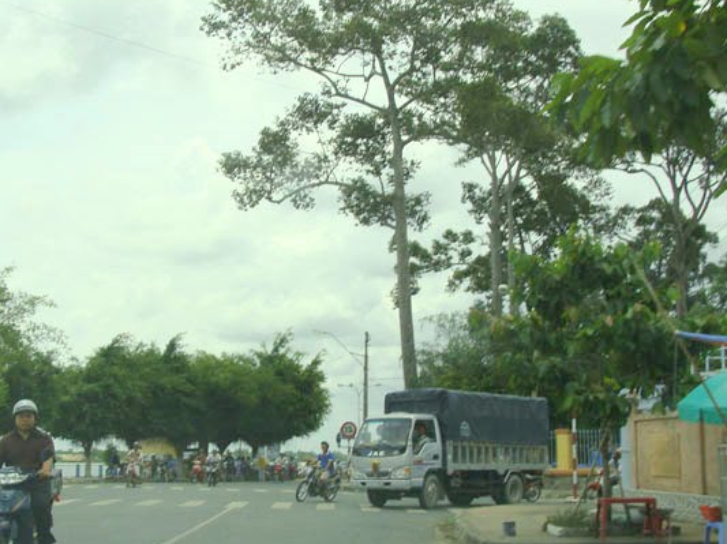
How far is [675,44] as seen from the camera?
6.12 meters

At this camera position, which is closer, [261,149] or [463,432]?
[463,432]

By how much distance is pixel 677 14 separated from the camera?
20.8 ft

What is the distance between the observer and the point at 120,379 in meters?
46.5

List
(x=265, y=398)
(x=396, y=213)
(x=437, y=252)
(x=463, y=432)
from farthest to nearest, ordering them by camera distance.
(x=265, y=398), (x=437, y=252), (x=396, y=213), (x=463, y=432)

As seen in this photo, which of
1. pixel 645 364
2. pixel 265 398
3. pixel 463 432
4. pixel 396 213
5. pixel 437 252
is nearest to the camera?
pixel 645 364

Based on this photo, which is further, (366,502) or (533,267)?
(366,502)

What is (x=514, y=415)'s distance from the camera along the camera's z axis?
3340 cm

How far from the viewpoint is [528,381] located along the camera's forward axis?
17.4 m

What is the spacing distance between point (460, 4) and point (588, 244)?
58.1ft

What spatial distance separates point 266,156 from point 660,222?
13661 mm

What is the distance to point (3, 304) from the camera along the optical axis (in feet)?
134

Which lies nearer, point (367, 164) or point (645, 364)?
point (645, 364)

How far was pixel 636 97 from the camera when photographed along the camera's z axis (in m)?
6.14

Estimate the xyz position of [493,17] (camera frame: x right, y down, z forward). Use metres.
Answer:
(3.67, -7.26, 33.62)

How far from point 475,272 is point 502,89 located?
38.8ft

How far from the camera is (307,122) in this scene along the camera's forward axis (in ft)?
124

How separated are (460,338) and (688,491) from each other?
3311 cm

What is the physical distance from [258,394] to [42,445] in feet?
193

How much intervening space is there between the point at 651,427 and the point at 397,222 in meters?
13.0

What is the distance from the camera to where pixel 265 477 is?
5965 centimetres

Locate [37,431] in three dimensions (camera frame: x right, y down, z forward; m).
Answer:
(-3.31, 1.62, 11.69)

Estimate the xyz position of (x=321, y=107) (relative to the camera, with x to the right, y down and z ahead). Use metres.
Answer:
(-1.37, -5.33, 37.81)
